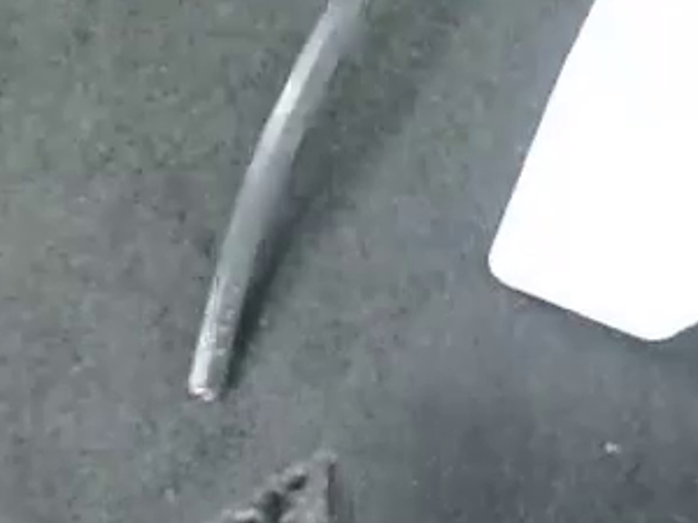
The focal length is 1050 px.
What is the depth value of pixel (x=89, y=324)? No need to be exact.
Approximately 15 centimetres.
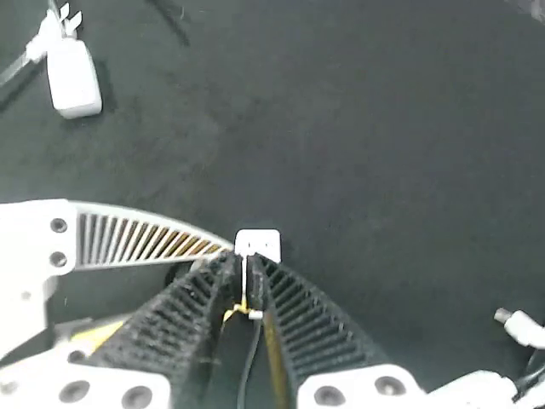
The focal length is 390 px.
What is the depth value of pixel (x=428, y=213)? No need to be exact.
Approximately 29 centimetres.
